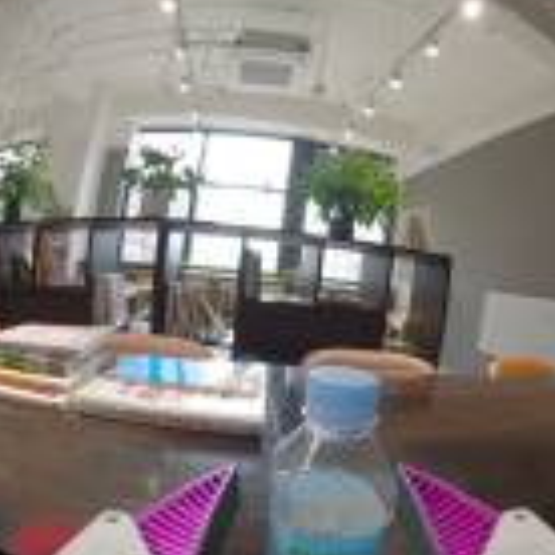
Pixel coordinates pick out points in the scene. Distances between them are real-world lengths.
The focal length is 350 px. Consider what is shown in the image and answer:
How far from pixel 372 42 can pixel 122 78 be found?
13.833 ft

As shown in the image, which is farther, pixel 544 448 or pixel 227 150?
pixel 227 150

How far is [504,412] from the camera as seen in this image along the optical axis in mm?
563

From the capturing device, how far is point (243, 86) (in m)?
3.757

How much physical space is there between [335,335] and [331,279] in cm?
453.1

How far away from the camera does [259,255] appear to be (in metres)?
1.666

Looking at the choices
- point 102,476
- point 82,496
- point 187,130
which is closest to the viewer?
point 82,496

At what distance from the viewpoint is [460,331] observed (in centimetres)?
411.3

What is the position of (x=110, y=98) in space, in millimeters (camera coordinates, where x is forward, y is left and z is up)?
(5571, 3274, 3596)

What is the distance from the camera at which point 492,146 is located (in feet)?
12.100

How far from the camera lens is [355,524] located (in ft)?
0.392

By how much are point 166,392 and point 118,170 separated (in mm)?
6820

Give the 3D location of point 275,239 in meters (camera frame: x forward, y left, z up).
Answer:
(1.888, 0.013, 0.208)

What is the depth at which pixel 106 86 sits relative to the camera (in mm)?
5308

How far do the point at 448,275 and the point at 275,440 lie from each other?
1739 mm

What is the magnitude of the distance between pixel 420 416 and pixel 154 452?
441 mm

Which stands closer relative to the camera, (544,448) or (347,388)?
(347,388)

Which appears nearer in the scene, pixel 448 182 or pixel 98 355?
pixel 98 355

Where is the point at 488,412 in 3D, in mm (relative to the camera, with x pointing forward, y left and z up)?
(563, -414, -253)

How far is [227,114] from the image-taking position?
5862mm

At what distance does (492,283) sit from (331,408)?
13.982ft

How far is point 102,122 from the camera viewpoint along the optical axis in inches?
218.34

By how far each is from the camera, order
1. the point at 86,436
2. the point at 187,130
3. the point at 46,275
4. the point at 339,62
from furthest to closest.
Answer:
the point at 187,130, the point at 339,62, the point at 46,275, the point at 86,436
